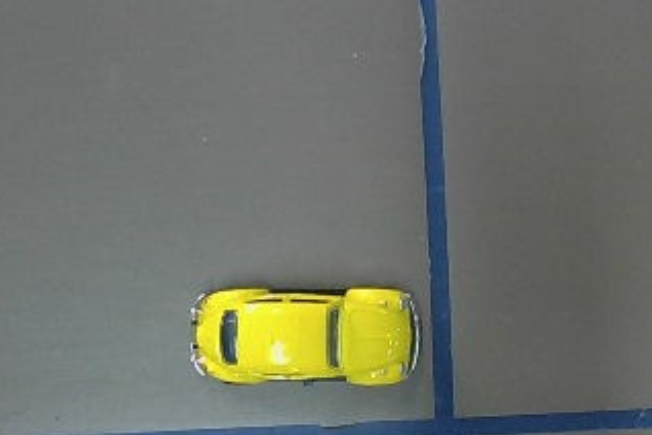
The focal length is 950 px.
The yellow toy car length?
~11.4cm.
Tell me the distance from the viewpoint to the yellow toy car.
~46.5cm.
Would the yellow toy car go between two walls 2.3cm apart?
No.
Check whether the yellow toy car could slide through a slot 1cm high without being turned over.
No.
